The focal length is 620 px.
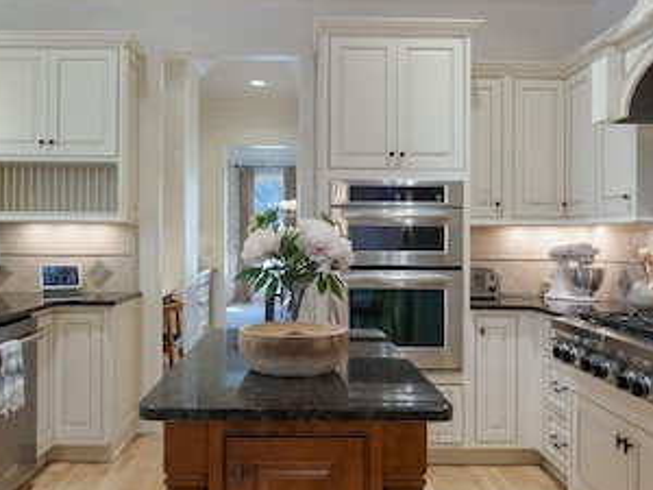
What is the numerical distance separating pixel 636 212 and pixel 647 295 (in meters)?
0.43

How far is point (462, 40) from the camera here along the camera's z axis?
11.9 feet

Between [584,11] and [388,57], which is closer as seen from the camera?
[388,57]

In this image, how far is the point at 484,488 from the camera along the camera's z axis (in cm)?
343

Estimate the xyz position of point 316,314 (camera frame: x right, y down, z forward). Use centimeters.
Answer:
(-7, 41, 368)

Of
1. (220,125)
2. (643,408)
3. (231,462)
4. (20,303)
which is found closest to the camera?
(231,462)

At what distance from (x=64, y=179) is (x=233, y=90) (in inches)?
120

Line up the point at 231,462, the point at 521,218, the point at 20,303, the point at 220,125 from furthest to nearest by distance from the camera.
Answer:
the point at 220,125 → the point at 521,218 → the point at 20,303 → the point at 231,462

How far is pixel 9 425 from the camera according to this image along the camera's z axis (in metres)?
2.83

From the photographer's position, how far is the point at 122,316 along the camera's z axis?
382 cm

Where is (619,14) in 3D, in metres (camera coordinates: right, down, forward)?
(1.78, -1.42, 3.93)

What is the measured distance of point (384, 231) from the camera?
3609 mm

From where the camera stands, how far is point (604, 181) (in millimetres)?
3529

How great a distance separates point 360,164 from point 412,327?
0.99m

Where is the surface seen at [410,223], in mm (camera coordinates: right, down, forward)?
(469, -129, 3616)

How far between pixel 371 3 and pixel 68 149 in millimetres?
2182

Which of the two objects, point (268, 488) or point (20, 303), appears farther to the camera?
point (20, 303)

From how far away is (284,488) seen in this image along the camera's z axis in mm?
1470

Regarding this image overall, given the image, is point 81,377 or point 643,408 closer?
point 643,408

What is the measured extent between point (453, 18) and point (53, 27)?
103 inches

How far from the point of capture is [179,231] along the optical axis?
16.6ft

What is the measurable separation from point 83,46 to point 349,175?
5.92ft

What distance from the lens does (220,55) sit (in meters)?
4.07
